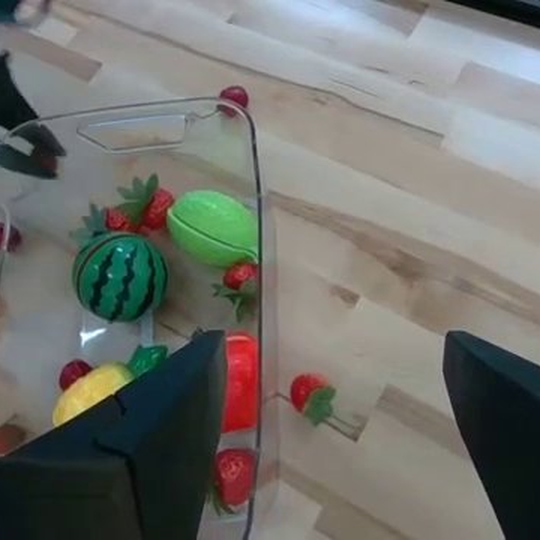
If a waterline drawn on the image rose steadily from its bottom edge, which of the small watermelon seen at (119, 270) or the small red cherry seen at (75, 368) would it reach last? The small watermelon.
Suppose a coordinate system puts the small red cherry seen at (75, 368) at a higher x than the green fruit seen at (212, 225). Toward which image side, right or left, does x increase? Left.
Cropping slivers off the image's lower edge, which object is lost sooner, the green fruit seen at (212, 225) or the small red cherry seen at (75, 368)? The small red cherry.
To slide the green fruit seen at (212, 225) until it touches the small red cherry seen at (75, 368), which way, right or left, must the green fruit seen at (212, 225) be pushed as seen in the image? Left.
